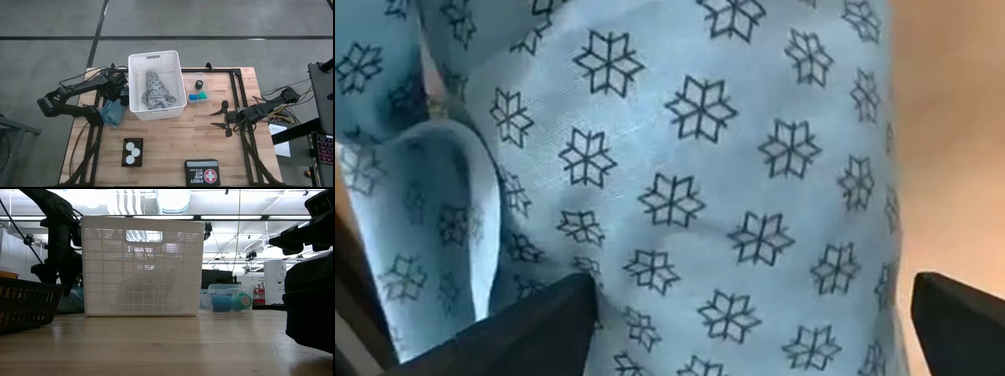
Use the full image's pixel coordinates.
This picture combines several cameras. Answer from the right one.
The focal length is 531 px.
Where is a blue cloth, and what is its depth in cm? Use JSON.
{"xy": [690, 146], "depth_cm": 9.3}
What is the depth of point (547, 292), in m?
0.093
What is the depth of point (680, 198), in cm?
9.5
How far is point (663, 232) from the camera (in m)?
0.097
